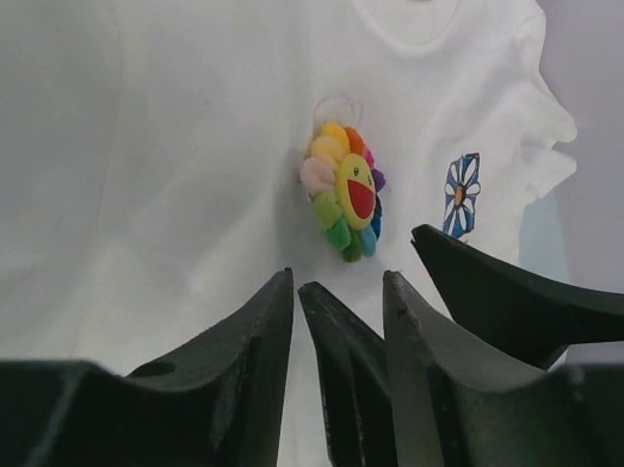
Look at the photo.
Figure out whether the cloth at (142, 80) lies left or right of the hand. left
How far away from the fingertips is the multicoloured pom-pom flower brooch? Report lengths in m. 0.088 m
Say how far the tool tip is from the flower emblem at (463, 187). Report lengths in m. 0.271 m
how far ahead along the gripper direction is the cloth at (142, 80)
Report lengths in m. 0.058 m
